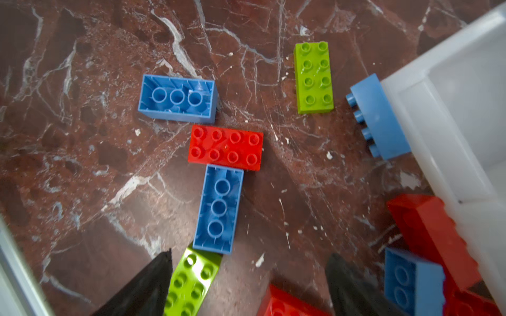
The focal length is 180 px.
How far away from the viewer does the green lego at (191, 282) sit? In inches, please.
Approximately 5.8 in.
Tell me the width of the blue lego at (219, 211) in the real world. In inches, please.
The blue lego at (219, 211): about 1.3 in.
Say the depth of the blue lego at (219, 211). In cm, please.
Roughly 15.4 cm from the viewpoint.
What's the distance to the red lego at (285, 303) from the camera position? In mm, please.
I'd say 144 mm.
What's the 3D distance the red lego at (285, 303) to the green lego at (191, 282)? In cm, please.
Close to 7.8 cm.
